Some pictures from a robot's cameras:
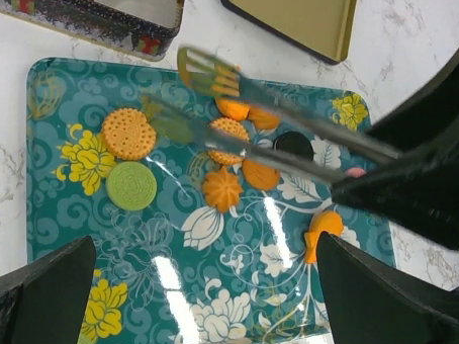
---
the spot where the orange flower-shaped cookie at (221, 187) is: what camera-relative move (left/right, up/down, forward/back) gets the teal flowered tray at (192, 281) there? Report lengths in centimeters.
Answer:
2.6 cm right; 8.6 cm up; 2.0 cm forward
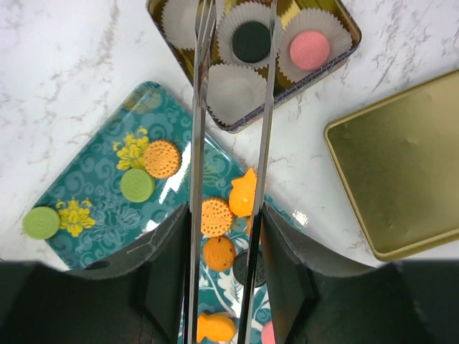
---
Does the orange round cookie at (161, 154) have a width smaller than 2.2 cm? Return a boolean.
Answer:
false
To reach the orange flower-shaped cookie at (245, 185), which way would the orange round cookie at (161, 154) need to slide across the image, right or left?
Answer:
right
